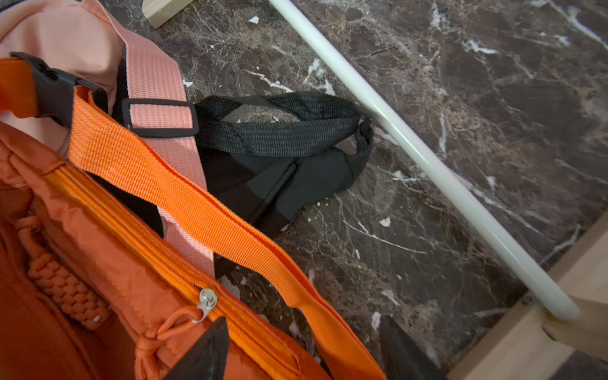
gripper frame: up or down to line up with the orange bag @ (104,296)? down
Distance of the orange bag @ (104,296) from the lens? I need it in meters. about 0.144m
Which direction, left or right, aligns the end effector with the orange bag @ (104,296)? left
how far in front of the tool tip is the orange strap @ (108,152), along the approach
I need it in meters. about 0.074m
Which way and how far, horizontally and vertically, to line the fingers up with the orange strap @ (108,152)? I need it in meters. left 0.134m, up 0.046m
